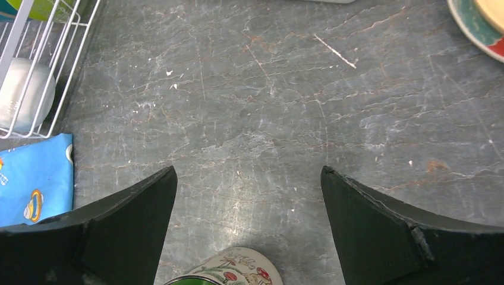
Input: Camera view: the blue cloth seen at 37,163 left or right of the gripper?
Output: To line up with the blue cloth seen at 37,163, the gripper must shift left.
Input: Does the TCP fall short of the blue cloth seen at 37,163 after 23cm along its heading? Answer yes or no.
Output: no
